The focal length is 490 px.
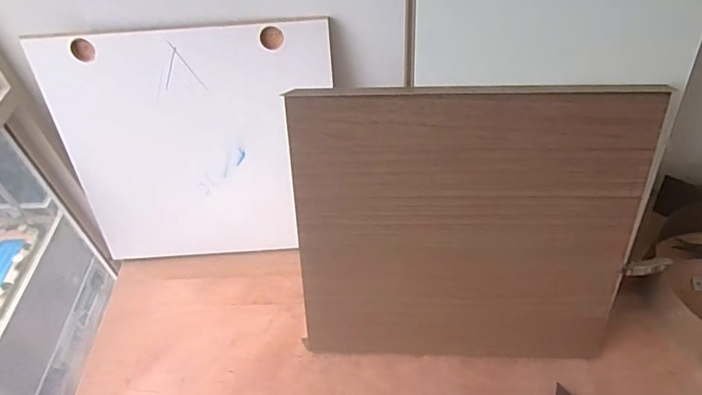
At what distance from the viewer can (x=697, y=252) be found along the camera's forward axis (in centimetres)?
89.0

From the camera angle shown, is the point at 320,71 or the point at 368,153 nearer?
the point at 368,153

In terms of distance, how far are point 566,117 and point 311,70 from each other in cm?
37.3

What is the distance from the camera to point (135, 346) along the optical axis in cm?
81.2

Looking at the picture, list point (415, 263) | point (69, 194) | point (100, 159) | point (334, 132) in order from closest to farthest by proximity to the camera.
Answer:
point (334, 132), point (415, 263), point (100, 159), point (69, 194)

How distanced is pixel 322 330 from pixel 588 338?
416 millimetres

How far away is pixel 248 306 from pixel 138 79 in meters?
0.42

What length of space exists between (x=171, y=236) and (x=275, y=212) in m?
0.22

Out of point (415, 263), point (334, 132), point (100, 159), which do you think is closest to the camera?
point (334, 132)

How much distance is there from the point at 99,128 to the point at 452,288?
61.7 cm

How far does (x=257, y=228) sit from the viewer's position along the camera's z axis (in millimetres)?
928

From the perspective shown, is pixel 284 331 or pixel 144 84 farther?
pixel 284 331

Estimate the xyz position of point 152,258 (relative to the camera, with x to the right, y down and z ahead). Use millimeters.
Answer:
(-391, 120, 959)

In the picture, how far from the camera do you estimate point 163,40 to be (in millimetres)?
724

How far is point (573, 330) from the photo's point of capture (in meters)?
0.75

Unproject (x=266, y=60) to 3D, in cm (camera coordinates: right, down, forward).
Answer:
(-12.9, -20.9, 74.5)

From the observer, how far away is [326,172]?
2.166ft

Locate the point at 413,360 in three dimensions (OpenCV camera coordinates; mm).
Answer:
(102, 267, 800)

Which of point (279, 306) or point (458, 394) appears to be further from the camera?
point (279, 306)

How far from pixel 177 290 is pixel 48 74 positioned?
41.5cm

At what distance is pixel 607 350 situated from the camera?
2.573 ft

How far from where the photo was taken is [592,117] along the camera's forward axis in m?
0.61

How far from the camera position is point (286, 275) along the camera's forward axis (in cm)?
91.4
